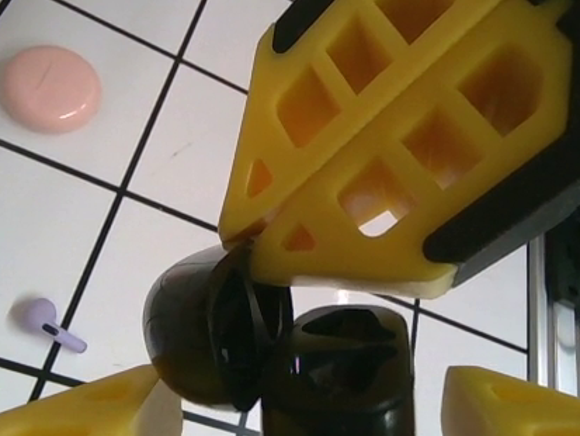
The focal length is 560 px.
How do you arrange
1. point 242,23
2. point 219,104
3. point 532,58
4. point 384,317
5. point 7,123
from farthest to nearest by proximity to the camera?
point 242,23 → point 219,104 → point 7,123 → point 384,317 → point 532,58

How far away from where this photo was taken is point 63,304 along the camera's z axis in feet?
0.901

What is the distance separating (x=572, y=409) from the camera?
7.5cm

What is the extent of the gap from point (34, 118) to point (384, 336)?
25.3 centimetres

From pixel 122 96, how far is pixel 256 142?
0.256 meters

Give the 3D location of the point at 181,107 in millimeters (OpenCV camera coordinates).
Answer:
(-66, -68, 340)

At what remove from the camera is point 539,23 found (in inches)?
2.88

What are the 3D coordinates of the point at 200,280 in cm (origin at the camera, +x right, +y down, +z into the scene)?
(-1.3, 0.9, 7.9)

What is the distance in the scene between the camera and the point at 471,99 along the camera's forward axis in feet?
0.269

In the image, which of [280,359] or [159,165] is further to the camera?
[159,165]

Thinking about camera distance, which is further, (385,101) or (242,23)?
(242,23)

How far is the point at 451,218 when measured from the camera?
78 mm

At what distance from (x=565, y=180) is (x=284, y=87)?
0.046 metres

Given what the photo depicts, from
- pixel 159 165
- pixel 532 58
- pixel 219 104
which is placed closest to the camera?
pixel 532 58

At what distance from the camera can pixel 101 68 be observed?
0.325 metres

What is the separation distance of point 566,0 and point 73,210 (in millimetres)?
267

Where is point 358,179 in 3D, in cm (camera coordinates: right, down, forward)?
(1.1, -0.6, 8.8)

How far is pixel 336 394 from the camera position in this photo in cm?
7.9

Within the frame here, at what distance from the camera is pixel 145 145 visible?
32.1 centimetres

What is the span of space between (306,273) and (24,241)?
0.230 metres

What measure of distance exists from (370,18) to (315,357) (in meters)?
0.053

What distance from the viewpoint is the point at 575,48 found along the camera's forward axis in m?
0.071
